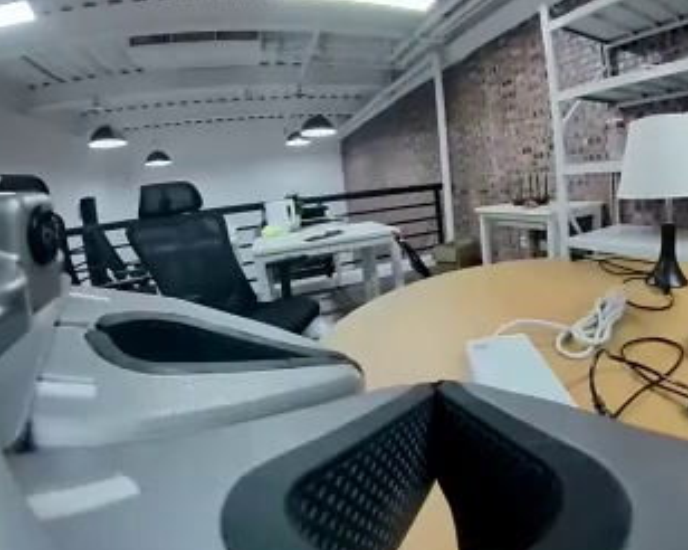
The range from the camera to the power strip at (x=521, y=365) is 37.0cm.
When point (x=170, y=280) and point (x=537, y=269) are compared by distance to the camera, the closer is point (x=537, y=269).
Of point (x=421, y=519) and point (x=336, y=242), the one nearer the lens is point (x=421, y=519).
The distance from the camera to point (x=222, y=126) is 529.4cm.
